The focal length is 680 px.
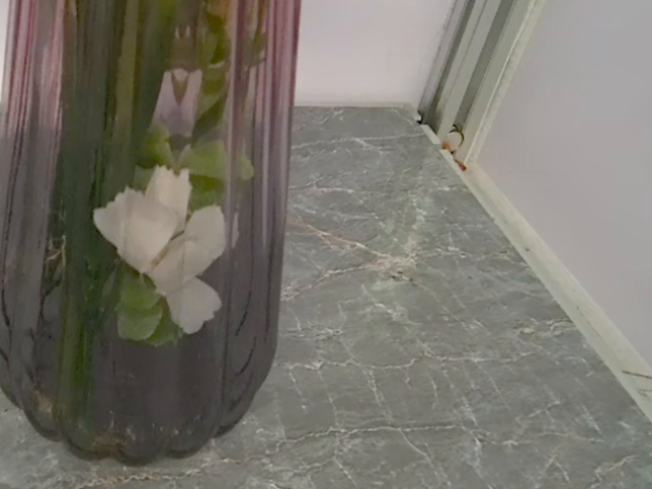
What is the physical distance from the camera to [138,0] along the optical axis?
0.498 feet

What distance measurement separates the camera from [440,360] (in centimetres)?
29.7

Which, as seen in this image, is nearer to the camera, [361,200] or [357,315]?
[357,315]

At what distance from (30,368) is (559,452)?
19.4 cm

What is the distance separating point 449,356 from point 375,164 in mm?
146

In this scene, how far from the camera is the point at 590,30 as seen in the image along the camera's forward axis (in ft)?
1.397

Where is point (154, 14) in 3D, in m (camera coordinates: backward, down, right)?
(-0.154, -0.047, -0.039)

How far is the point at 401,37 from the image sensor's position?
0.488 m

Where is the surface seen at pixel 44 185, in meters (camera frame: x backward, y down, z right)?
(-0.168, -0.015, -0.072)

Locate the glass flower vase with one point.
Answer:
(142, 186)

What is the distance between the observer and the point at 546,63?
45.1cm

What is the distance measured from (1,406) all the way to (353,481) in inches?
4.91

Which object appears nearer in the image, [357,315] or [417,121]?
[357,315]

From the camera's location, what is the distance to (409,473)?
245mm

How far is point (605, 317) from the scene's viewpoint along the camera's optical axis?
385 mm

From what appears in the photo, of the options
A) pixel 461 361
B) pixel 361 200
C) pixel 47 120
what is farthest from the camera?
pixel 361 200

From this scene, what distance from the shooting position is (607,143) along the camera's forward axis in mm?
412

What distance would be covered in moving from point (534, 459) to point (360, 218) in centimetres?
14.4
